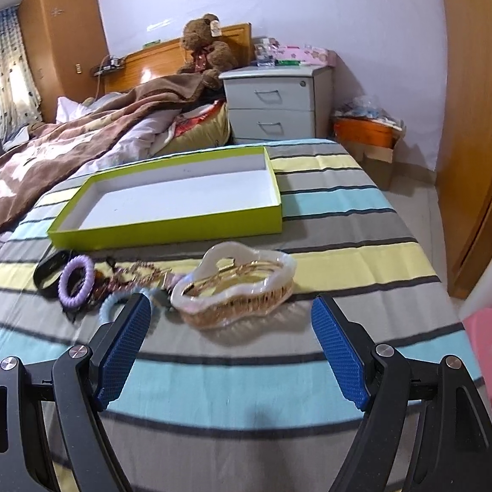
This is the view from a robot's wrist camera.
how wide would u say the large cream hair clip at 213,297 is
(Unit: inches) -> About 2.2in.
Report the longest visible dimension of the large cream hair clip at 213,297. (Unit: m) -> About 0.091m.
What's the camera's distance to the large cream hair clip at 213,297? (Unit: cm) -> About 17.2cm.
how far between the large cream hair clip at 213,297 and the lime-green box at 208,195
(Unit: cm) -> About 18.4cm.
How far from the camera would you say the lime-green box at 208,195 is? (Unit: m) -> About 0.331m.
